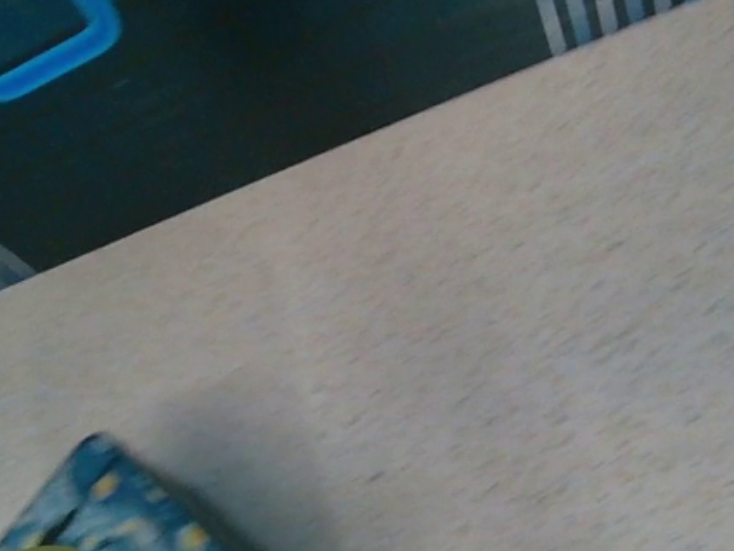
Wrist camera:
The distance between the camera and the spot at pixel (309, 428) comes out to 0.392m.
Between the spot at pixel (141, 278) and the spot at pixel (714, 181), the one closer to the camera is the spot at pixel (714, 181).
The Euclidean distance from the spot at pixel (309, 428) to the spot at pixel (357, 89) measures 0.255m.
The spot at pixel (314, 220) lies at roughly 0.505m from the camera.
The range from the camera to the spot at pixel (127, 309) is 0.546m.
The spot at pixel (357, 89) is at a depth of 0.510m.
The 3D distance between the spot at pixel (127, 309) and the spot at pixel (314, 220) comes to 0.169m.
